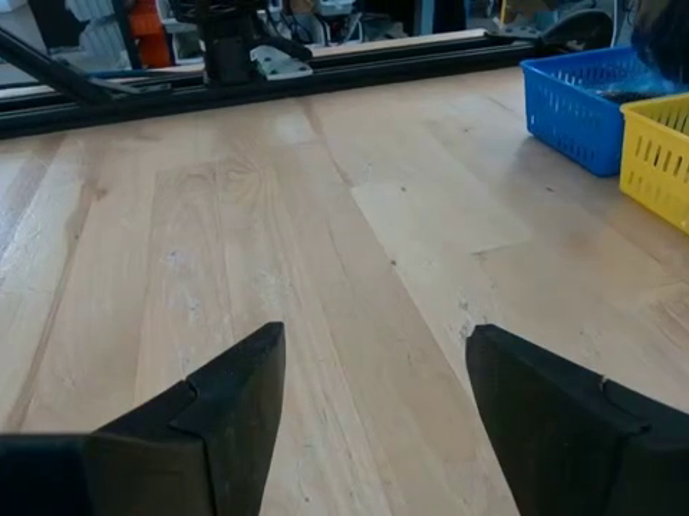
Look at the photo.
<question>Estimate the true distance between point (609, 280) and point (145, 89). Use a full sentence.</question>
<answer>The straight-line distance between point (609, 280) and point (145, 89) is 466 mm.</answer>
<question>Give me the depth of point (609, 280). Use a full sentence.</question>
<answer>The estimated depth of point (609, 280) from the camera is 250 mm.</answer>
<question>How far does the camera sit from point (606, 116)? Use a full sentence.</question>
<answer>Point (606, 116) is at a depth of 308 mm.</answer>
<question>Could you check which is nearer to the camera, point (145, 89) or point (514, 255)? Use a full sentence.</question>
<answer>Looking at point (145, 89) and point (514, 255), what sits nearer the lens is point (514, 255).</answer>
<question>I'd like the distance from the camera to point (431, 340). Use a full sentence.</question>
<answer>Seen from the camera, point (431, 340) lies at a depth of 219 mm.</answer>
<question>From where the camera stands, is point (129, 201) or point (158, 413) closer? Use a full sentence.</question>
<answer>Measured from the camera, the closer of point (129, 201) and point (158, 413) is point (158, 413).</answer>
